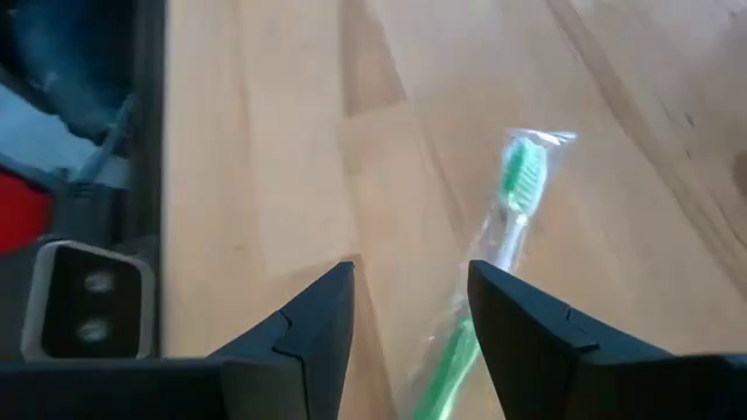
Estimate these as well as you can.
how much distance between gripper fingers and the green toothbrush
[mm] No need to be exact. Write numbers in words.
sixty-four millimetres
